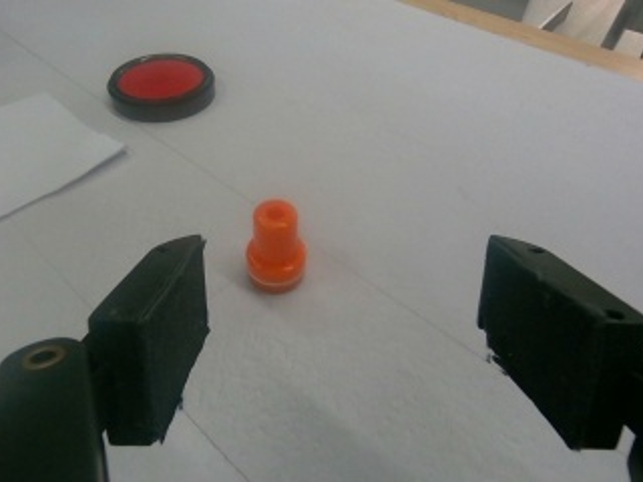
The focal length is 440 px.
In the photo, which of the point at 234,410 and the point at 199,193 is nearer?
the point at 234,410

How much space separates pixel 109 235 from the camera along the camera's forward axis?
0.682 ft

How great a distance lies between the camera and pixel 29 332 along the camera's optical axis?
0.563 feet

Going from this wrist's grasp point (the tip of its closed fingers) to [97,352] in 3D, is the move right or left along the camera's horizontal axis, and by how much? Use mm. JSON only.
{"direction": "left", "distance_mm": 39}

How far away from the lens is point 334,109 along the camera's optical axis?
294mm

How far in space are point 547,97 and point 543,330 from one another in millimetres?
295

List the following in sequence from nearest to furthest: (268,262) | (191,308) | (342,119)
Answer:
(191,308)
(268,262)
(342,119)

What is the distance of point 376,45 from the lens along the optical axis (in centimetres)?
36.5

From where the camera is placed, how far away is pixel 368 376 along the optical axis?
16.9cm

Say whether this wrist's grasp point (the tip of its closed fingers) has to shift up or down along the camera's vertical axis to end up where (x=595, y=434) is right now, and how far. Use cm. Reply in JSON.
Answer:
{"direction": "down", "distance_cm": 2.5}

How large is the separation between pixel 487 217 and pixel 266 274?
0.123 meters

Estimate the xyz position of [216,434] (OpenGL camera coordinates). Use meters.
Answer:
(-0.037, -0.068, -0.151)

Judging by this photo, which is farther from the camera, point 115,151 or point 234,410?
point 115,151

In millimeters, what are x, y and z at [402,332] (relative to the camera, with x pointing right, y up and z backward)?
(34, -38, -183)

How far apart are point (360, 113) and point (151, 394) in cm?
25.5

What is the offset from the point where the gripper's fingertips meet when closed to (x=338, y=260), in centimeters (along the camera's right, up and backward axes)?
(0.3, -0.3, -9.4)

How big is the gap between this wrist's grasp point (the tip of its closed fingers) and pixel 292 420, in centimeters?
7.4

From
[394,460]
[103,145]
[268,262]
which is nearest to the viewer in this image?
[394,460]

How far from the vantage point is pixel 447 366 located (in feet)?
0.573

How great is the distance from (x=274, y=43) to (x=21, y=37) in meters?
0.207

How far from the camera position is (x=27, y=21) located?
14.32 inches

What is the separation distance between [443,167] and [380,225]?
0.064 meters

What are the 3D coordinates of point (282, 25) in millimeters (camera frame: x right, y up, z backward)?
(-35, 191, -383)

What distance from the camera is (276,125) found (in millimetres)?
278

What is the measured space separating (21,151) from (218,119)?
117mm

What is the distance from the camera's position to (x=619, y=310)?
0.070 meters
